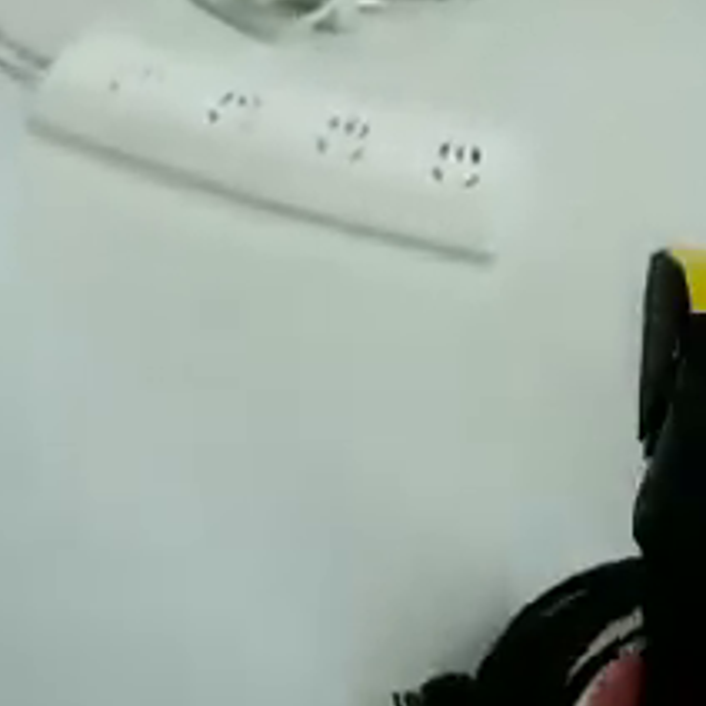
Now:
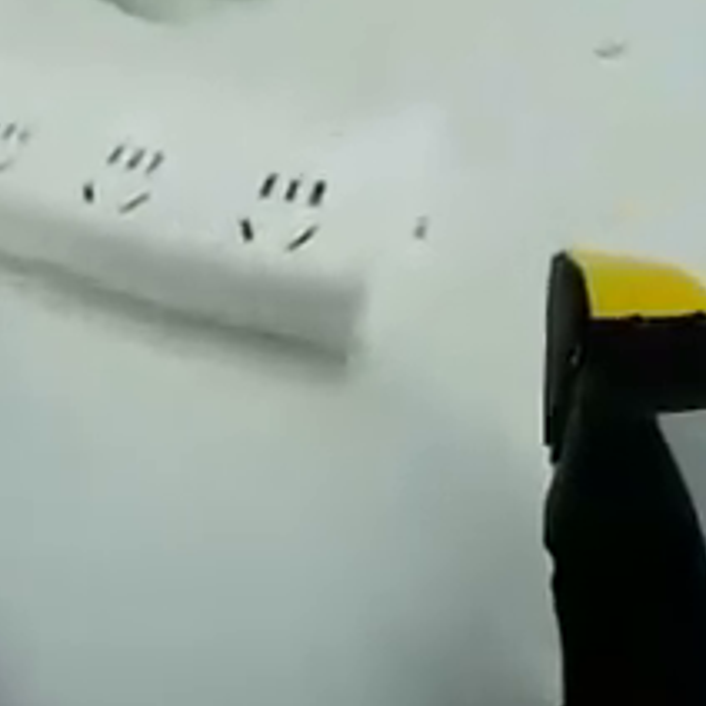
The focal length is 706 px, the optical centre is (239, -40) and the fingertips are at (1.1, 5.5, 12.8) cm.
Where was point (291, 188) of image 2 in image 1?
[459, 152]
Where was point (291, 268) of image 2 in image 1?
[464, 203]
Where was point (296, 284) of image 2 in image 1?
[465, 219]
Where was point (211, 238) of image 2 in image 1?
[411, 175]
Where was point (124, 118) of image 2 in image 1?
[322, 104]
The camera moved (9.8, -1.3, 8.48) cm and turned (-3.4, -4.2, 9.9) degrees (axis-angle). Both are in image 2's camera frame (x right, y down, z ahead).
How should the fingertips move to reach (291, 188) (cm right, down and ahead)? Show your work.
Match in image 1: (459, 152)
Lens distortion: too large to triangulate
Depth ≈ 16.2 cm
Right of the camera ≈ 1.2 cm
Down from the camera ≈ 5.4 cm
From the fingertips = (right, down, depth) − fingertips = (1.2, 5.4, 16.2) − (1.1, 5.5, 12.8) = (0.1, -0.1, 3.4) cm
Between the fingers? no
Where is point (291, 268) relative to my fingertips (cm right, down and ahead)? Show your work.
Match in image 1: (464, 203)
Lens distortion: too large to triangulate
Depth ≈ 14.1 cm
Right of the camera ≈ 1.1 cm
Down from the camera ≈ 6.6 cm
From the fingertips = (right, down, depth) − fingertips = (1.1, 6.6, 14.1) − (1.1, 5.5, 12.8) = (0.0, 1.1, 1.3) cm
Between the fingers? maybe
